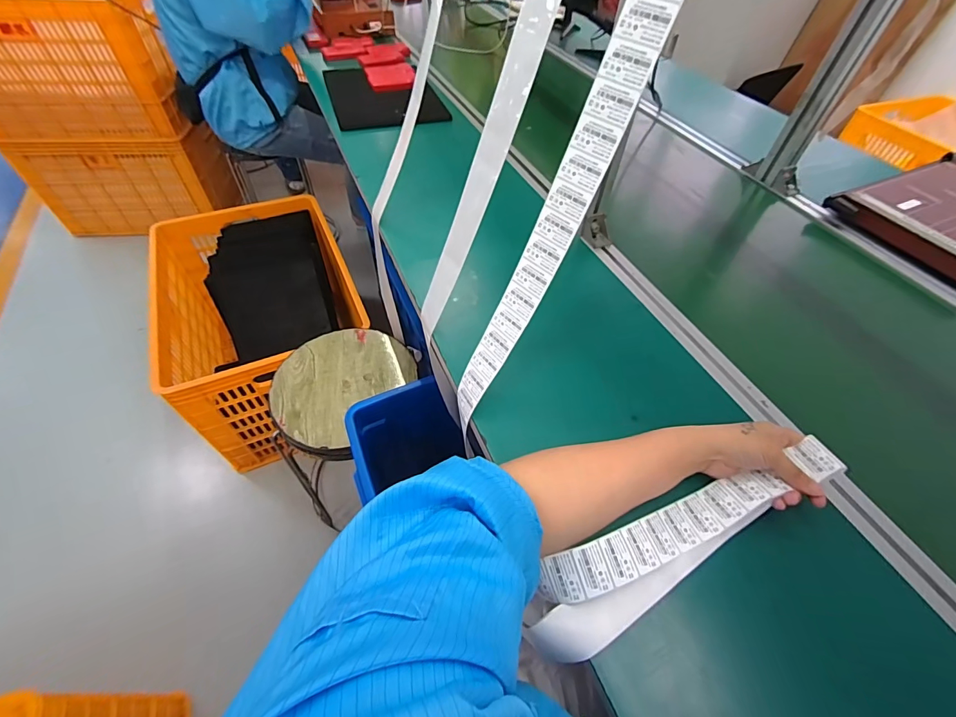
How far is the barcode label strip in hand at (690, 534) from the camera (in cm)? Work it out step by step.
Opposite edges: (527, 642), (810, 434)
Actual size ≈ 32.0 cm
Size in pixels = sqrt((810 - 527)^2 + (642 - 434)^2) = 351 px
Focal length ≈ 410 px
Distance = focal length * actual size / size in pixels = 410 * 32.0 / 351 = 37.4 cm
